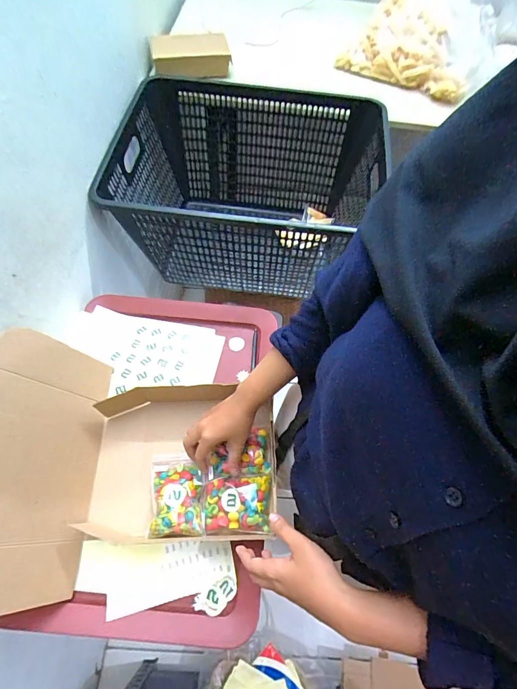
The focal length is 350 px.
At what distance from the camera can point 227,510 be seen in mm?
495

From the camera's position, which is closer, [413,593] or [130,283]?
[413,593]

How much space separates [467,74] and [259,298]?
775 millimetres

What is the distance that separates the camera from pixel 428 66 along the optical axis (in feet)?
2.843

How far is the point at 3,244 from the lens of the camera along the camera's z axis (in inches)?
17.53

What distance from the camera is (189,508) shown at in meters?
0.497

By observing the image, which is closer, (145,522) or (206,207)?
(145,522)

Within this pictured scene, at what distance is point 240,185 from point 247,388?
2.586 ft

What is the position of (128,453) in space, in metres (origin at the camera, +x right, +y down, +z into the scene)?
(-0.214, 0.179, 0.568)

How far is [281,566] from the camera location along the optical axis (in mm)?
352

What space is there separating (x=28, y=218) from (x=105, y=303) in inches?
8.20

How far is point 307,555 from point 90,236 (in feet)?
2.286

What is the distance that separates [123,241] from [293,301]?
46.2 cm

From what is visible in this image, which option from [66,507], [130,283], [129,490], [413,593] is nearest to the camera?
[413,593]

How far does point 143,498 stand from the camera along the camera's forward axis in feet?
1.783

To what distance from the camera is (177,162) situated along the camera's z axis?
0.968 metres

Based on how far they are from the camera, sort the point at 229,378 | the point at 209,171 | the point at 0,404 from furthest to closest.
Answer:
the point at 209,171 → the point at 229,378 → the point at 0,404

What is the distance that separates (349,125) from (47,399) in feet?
3.003

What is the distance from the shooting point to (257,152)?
966 mm

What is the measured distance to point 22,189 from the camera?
477 millimetres

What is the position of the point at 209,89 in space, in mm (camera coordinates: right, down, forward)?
(-120, -630, 854)

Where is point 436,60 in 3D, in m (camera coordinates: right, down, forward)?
(0.446, -0.711, 0.866)
